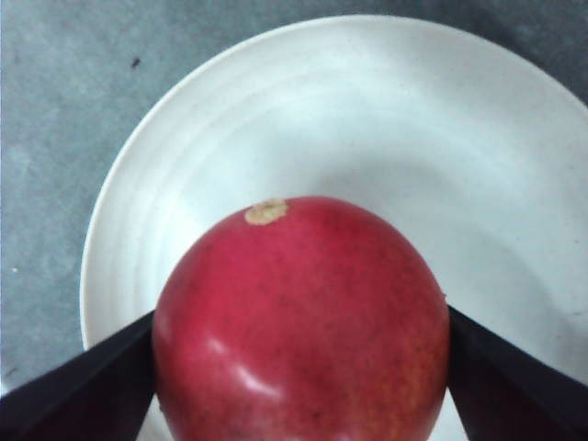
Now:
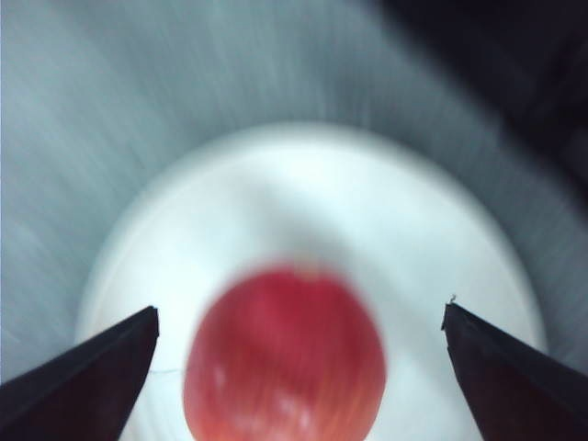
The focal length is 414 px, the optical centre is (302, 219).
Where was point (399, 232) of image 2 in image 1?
[463, 141]
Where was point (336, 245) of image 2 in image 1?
[377, 161]
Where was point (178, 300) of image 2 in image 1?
[185, 233]
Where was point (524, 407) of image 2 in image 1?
on the gripper
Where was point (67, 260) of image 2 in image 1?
[56, 187]
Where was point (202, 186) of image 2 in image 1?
[201, 89]
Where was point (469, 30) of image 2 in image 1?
out of view
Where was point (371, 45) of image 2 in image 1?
out of view
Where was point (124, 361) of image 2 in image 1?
on the gripper
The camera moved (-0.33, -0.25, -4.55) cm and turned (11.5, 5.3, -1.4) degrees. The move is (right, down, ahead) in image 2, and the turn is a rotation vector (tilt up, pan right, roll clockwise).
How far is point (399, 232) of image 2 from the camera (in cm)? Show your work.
In image 1: (463, 141)
Lens distortion: small
With the camera's turn undone = (463, 141) rotated by (-11.5, -5.3, 1.4) degrees = (419, 229)
Disparity in x = 419 - 399 = 20 px
Pixels from centre = 419 - 302 = 117 px
Depth = (focal length * move right - pixels from centre * move ahead) / disparity = (414 * (-0.33) - 117 * (-4.55)) / 20 = (-136.62 - (-532.35)) / 20 = 395.73 / 20 = 19.8 cm
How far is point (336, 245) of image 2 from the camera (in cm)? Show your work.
In image 1: (377, 161)
Lens distortion: small
With the camera's turn undone = (377, 161) rotated by (-11.5, -5.3, 1.4) degrees = (338, 246)
Disparity in x = 338 - 336 = 2 px, too small to triangulate
Depth by eye: about 21.1 cm
